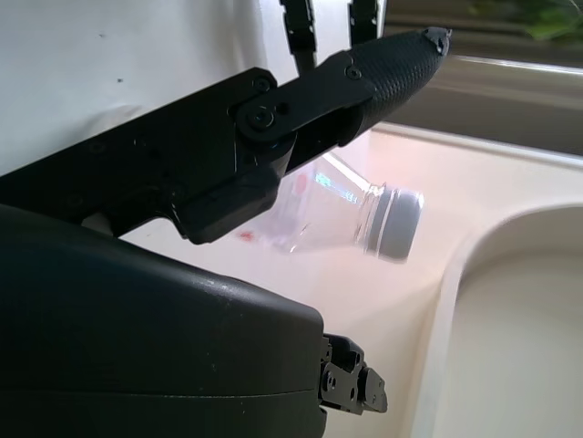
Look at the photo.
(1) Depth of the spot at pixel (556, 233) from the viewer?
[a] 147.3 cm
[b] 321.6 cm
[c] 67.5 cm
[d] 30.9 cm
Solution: [c]
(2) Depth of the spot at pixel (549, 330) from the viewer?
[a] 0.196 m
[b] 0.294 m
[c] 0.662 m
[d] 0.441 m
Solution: [c]
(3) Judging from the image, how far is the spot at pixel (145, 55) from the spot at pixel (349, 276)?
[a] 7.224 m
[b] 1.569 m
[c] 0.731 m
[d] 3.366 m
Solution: [c]
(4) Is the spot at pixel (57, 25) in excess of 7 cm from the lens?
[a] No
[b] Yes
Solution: [b]
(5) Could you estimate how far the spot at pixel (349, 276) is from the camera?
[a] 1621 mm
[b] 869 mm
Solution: [b]
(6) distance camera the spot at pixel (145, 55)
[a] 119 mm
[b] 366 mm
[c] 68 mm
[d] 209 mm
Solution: [d]
